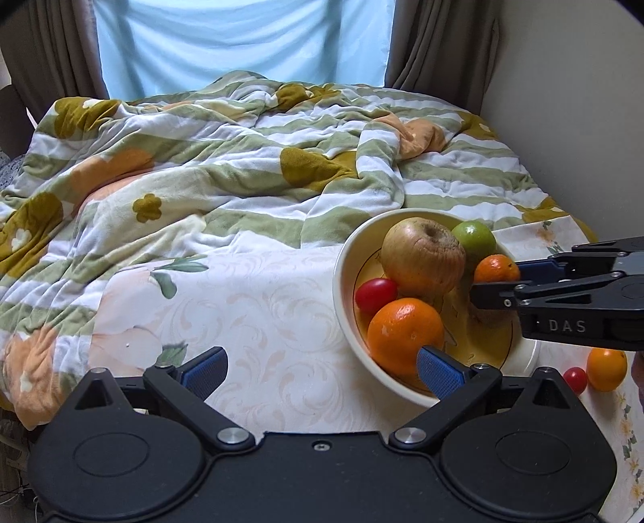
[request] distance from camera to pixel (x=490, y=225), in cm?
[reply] It's roughly 53.0 cm from the lens.
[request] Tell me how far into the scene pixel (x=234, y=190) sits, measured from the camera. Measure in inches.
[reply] Looks like 23.1 in.
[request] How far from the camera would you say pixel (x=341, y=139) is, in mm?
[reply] I'd say 713 mm.
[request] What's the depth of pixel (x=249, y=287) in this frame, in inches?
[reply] I'd say 10.4 in.
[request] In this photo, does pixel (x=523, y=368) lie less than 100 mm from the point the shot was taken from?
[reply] no
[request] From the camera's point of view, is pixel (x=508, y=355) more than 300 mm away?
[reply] no
